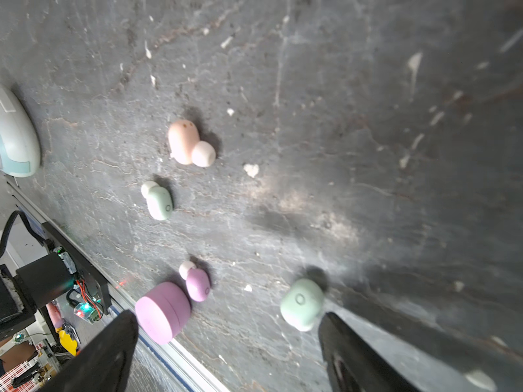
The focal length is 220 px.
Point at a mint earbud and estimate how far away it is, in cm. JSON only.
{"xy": [160, 203], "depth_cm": 14.3}
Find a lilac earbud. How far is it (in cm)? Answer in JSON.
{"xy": [198, 284], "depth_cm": 14.8}
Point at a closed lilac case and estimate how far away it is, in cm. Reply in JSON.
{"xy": [161, 312], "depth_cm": 16.6}
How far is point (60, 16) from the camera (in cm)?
15.9
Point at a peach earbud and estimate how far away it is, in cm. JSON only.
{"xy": [182, 140], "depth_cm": 10.9}
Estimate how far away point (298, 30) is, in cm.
7.7
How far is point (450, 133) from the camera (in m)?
0.06
